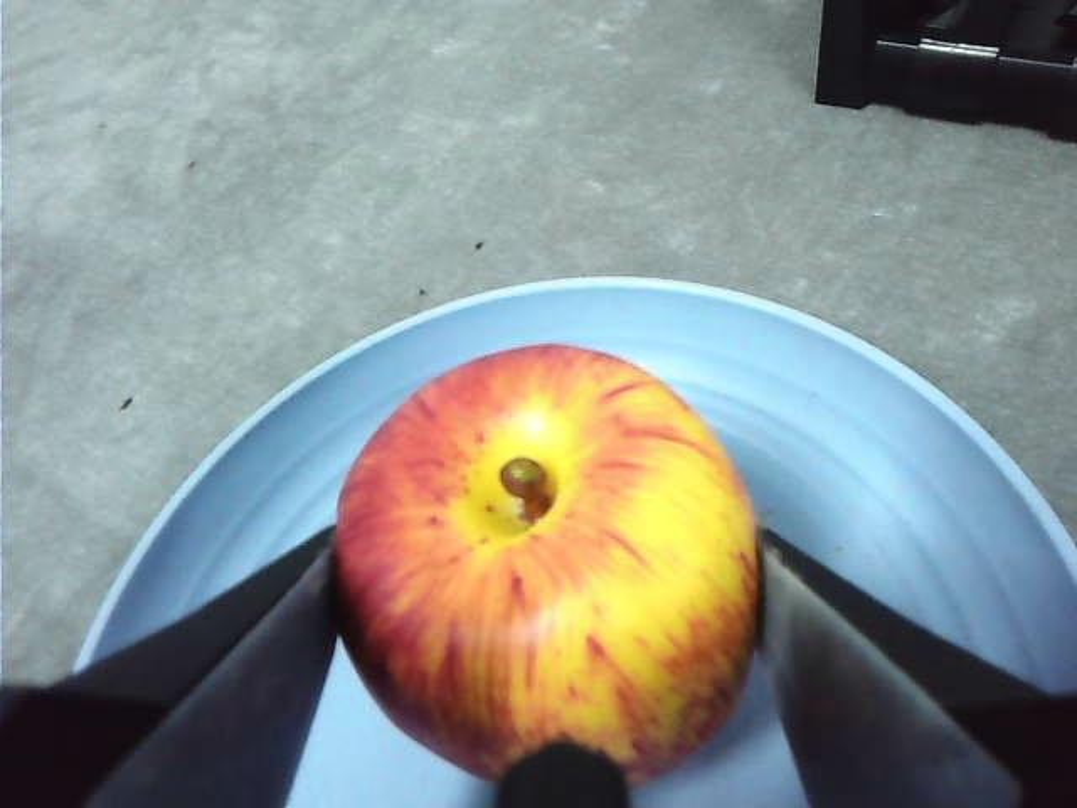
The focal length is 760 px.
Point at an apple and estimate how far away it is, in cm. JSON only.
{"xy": [544, 547], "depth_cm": 10.7}
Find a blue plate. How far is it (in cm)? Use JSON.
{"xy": [865, 467], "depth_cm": 17.3}
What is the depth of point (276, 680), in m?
0.10
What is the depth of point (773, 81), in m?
0.28
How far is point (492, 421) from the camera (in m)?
0.12
